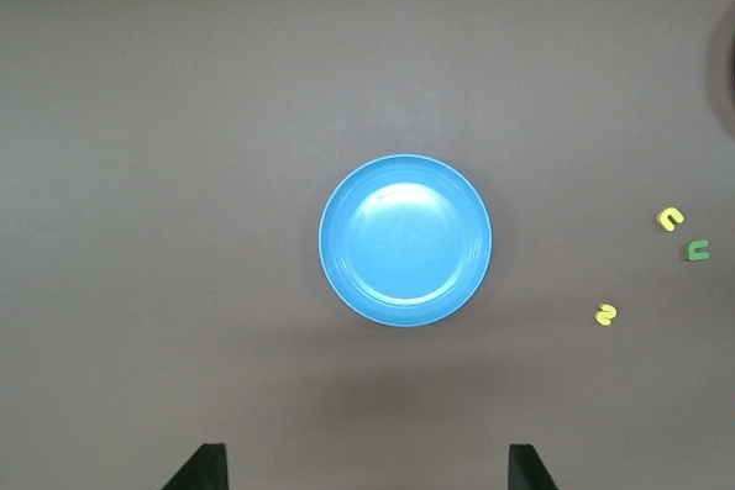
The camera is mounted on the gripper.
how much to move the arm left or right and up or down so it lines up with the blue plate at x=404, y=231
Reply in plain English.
To aim the arm at the blue plate, jog it 16 millimeters to the right and 76 millimeters up.

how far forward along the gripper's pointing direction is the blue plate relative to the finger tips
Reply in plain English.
Ignoring sideways offset, the blue plate is ahead of the fingertips along the gripper's axis by 406 millimeters.

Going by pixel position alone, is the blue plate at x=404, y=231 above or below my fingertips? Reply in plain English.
The blue plate at x=404, y=231 appears above the fingertips in the photo.

